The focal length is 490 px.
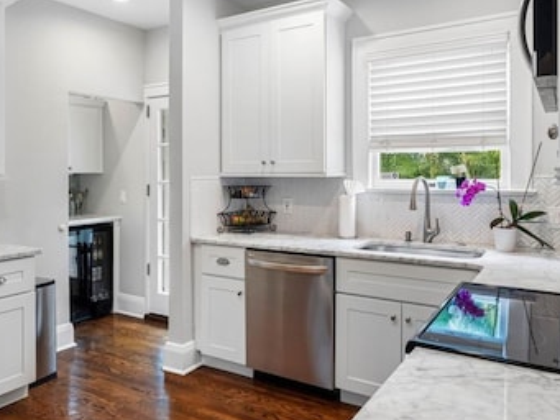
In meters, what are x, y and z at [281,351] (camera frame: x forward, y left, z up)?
(3.13, -0.01, -0.86)

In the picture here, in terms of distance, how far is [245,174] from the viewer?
355 cm

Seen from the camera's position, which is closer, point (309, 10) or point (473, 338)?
point (473, 338)

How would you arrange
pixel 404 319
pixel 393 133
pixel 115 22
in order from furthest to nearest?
pixel 115 22, pixel 393 133, pixel 404 319

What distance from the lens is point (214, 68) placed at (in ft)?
11.7

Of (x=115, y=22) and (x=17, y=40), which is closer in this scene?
(x=17, y=40)

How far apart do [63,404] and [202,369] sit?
2.94ft

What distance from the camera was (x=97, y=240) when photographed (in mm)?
4634

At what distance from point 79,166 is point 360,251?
3.06 m

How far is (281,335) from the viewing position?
3.12 metres

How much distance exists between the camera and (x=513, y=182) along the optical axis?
2.96 meters

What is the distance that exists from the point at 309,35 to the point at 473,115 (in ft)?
3.81

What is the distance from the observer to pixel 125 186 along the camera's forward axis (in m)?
4.79

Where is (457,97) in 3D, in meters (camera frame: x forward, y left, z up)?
(3.08, -1.12, 0.72)

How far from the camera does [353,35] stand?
3.35 meters

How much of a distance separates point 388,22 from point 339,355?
7.07 ft

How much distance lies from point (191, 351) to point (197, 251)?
68 cm

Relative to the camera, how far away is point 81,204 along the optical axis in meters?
5.03

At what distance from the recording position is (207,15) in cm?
346

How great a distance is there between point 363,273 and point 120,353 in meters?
2.06

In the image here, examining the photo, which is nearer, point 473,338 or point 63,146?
point 473,338

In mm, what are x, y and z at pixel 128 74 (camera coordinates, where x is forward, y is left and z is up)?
(4426, 1402, 1261)

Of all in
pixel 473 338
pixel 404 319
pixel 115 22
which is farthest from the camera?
pixel 115 22
